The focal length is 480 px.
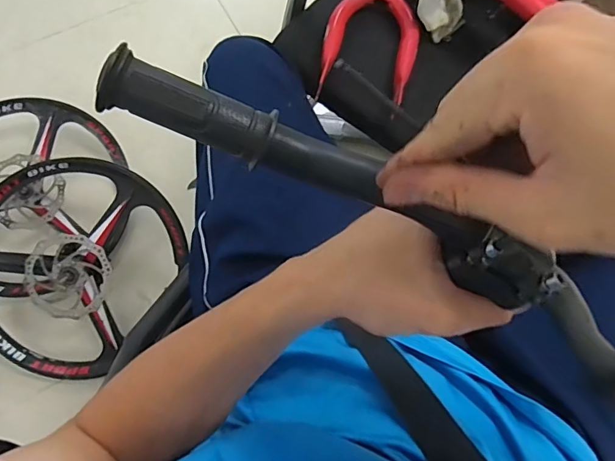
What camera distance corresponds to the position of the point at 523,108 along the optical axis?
0.492ft

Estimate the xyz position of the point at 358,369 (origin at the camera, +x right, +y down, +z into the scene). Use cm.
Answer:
(3.8, 10.8, 40.2)

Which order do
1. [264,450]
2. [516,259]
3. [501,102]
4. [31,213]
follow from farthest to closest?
[31,213]
[264,450]
[516,259]
[501,102]

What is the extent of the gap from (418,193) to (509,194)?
0.033 metres

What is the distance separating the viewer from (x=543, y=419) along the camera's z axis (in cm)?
43.8

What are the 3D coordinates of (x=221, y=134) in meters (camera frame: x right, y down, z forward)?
(-0.042, -0.047, 0.223)

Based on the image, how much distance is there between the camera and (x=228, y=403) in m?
0.333

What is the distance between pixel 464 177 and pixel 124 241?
37.47 inches

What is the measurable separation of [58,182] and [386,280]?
882 millimetres

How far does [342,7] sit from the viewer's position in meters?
0.623

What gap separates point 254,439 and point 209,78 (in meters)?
0.423

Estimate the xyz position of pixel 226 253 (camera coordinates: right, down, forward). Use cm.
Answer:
(-8.2, 2.2, 47.9)

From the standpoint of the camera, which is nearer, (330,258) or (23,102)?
(330,258)

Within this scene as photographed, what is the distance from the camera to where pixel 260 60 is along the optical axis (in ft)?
1.850

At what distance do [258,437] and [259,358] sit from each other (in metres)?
0.048

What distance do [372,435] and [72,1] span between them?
4.136 ft

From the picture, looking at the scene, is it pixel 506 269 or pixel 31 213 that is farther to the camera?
pixel 31 213

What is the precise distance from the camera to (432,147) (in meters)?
0.186

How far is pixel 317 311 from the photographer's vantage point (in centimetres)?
27.4

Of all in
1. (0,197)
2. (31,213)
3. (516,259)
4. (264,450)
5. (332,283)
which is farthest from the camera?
(31,213)

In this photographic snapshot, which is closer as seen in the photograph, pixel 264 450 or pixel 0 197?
pixel 264 450

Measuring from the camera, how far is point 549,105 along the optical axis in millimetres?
147

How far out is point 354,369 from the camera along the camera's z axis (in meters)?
0.403
